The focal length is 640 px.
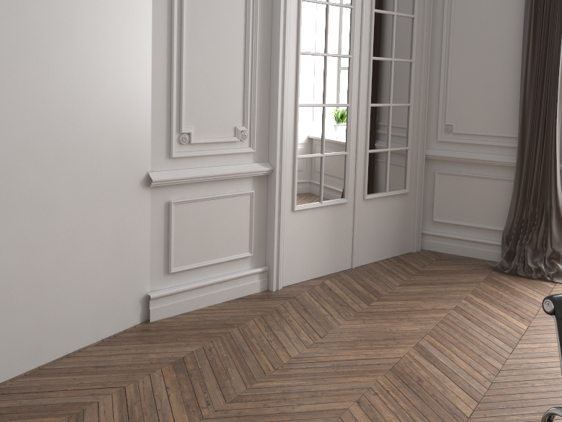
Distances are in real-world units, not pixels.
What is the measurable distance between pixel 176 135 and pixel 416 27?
7.17ft

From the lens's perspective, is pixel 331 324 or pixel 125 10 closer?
pixel 125 10

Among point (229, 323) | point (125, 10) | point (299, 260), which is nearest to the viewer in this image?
point (125, 10)

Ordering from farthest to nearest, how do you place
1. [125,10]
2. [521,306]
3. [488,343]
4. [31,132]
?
[521,306] → [488,343] → [125,10] → [31,132]

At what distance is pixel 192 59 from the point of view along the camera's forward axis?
3498 mm

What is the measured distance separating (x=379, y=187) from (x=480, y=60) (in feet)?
4.10

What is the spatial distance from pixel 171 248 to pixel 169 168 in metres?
0.45

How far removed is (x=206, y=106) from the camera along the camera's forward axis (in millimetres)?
3616

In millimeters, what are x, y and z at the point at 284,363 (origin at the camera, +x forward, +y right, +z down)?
(3112, 18, 714)

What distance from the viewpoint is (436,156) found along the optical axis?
4.96 metres

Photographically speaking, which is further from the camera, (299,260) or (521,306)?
(299,260)

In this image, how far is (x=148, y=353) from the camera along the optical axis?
10.5 ft

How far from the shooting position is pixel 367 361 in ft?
10.3

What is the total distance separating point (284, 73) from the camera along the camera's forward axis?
3.86 m

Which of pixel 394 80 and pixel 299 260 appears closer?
pixel 299 260

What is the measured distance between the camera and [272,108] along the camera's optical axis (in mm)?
3908

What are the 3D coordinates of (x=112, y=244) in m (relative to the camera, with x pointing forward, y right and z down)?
(3.31, -0.85, 0.17)

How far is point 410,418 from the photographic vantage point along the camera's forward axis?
2.64 meters

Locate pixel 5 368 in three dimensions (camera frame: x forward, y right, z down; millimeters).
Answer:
(2900, -1184, 668)

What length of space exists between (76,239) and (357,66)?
7.31ft

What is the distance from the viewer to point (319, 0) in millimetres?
3984

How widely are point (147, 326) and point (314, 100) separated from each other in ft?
5.64

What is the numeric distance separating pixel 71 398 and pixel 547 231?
11.0 ft
